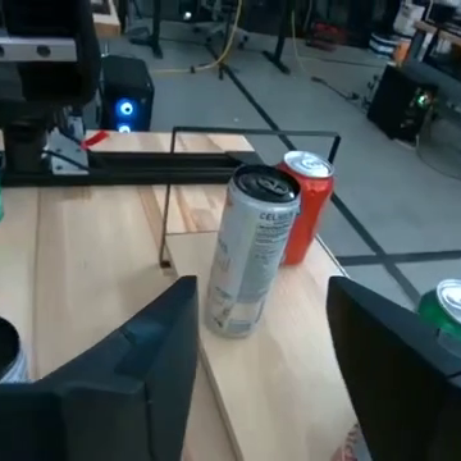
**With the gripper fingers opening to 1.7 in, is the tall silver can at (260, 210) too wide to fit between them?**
Yes.

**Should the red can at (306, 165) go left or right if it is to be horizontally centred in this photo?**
left

